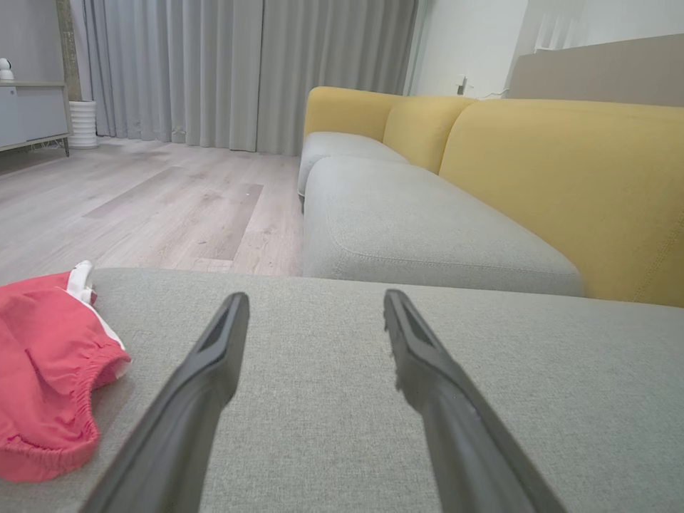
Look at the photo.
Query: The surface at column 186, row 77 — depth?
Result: Around 337.0 centimetres.
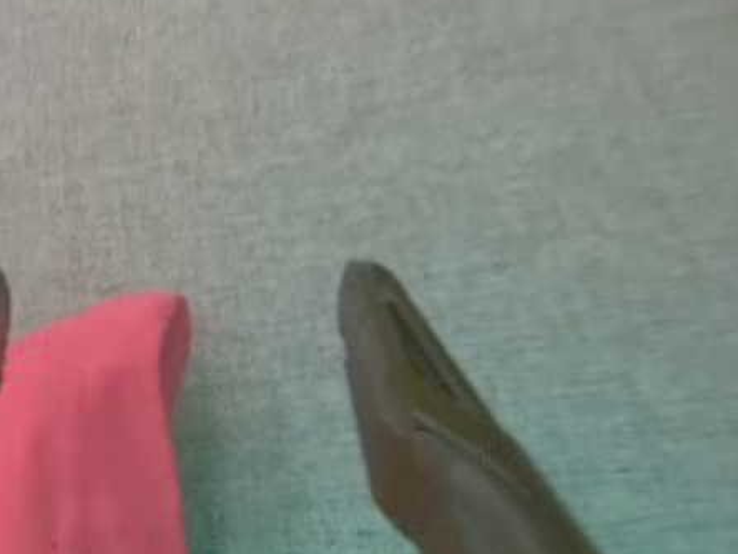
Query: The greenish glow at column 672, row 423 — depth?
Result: Around 14.0 centimetres.
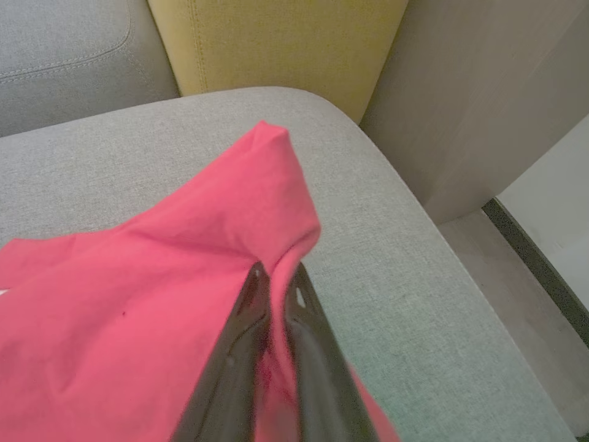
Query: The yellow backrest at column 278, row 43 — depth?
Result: Around 38.2 centimetres.
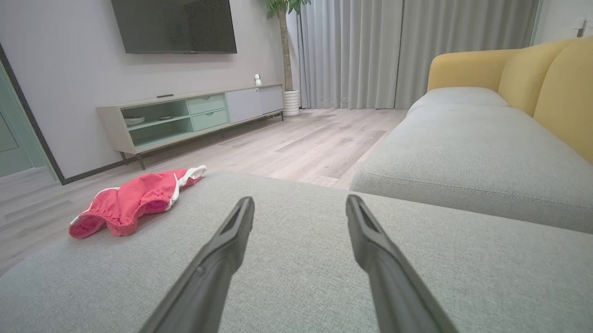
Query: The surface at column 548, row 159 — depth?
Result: Around 53.5 centimetres.
